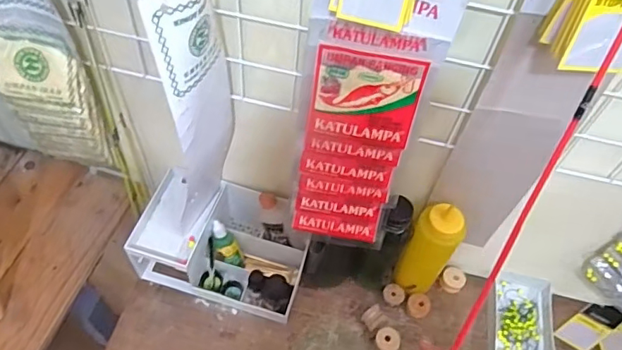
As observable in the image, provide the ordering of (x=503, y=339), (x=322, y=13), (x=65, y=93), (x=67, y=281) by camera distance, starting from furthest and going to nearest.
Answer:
1. (x=503, y=339)
2. (x=67, y=281)
3. (x=65, y=93)
4. (x=322, y=13)

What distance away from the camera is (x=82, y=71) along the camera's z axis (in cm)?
57.5

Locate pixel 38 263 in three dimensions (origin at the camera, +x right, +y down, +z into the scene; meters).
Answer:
(-0.354, 0.115, 0.653)

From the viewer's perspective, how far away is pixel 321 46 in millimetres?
444

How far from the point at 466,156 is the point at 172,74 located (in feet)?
1.043

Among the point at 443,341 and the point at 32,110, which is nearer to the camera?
the point at 32,110

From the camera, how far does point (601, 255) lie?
24.99 inches

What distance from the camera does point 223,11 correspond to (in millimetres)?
486

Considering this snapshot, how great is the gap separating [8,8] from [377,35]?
0.390 meters

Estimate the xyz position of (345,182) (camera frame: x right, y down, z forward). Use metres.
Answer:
(0.038, 0.008, 0.557)

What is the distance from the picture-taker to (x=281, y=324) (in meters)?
0.713

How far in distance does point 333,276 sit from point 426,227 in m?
0.178

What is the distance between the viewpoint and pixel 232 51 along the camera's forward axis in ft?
1.727

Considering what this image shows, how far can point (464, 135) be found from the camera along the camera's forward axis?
52.1 cm

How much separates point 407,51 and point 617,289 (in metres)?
0.426

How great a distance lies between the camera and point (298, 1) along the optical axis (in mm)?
459

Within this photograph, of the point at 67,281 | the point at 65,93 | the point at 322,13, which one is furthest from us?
the point at 67,281

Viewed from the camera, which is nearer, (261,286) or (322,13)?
(322,13)

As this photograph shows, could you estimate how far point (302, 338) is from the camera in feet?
2.309

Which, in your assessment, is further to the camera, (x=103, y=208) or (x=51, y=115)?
(x=103, y=208)

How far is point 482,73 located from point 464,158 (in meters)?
0.112

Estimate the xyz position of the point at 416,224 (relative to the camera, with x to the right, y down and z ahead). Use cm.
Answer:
(13.7, 6.4, 65.4)

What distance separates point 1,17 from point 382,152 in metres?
0.425
